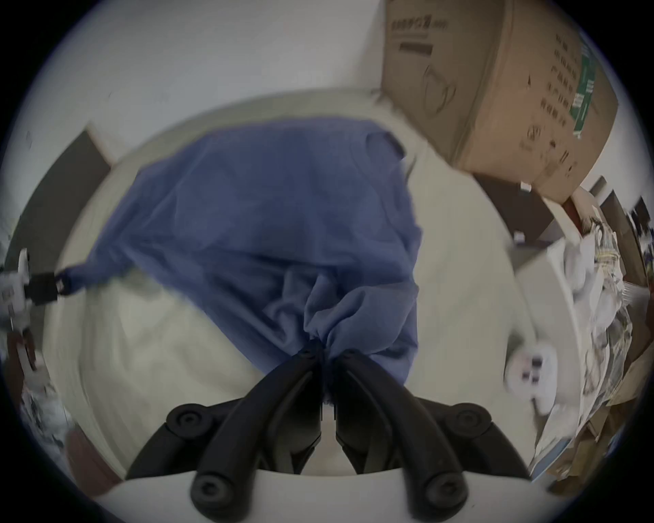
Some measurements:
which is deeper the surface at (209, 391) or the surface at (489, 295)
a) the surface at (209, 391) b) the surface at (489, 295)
b) the surface at (489, 295)
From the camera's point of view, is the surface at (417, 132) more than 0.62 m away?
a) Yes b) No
b) No
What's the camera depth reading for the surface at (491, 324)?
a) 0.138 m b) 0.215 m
a) 0.138 m
